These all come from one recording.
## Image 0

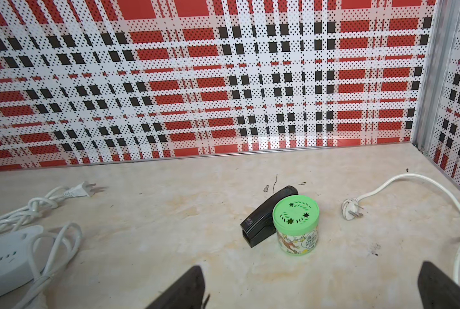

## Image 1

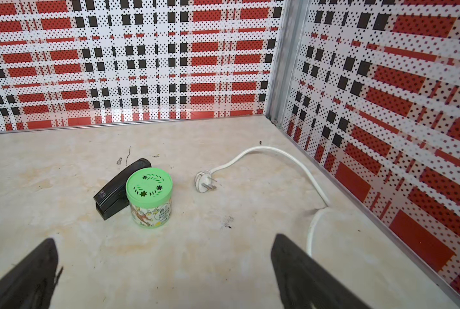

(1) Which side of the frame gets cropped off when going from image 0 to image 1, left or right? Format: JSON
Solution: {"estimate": "left"}
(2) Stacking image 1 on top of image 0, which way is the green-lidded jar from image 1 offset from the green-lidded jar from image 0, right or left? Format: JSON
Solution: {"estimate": "left"}
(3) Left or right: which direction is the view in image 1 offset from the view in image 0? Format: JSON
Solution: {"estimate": "right"}
